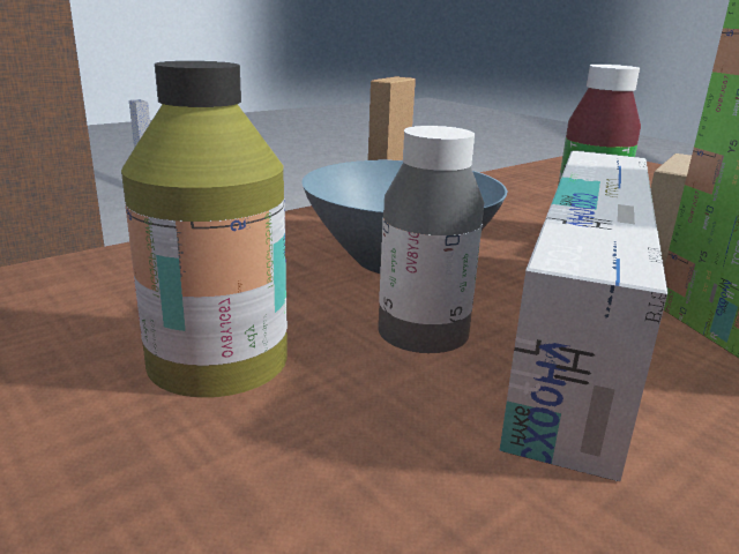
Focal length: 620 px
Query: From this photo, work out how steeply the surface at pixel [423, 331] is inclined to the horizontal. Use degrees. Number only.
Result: 90
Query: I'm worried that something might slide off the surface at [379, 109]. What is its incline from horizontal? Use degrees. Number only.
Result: 90
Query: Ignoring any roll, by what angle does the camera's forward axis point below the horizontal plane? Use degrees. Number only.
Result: 23
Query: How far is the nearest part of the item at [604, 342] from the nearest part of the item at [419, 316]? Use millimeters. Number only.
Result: 28
